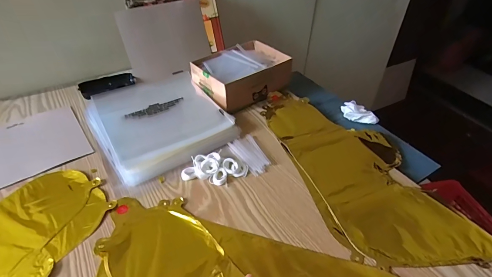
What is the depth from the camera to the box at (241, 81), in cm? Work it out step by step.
Edges: (203, 91), (291, 57)
Actual size across the view ≈ 20.2 cm
Apparent size = √((291 - 203)² + (91 - 57)²) = 94 px
Focal length ≈ 300 px
Distance from the camera = focal length × actual size / apparent size = 300 × 20.2 / 94 = 64.5 cm
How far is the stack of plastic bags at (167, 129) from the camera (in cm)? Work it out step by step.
Edges: (114, 167), (230, 115)
Actual size across the view ≈ 23.9 cm
Apparent size = √((230 - 114)² + (167 - 115)²) = 127 px
Distance from the camera = focal length × actual size / apparent size = 300 × 23.9 / 127 = 56.5 cm
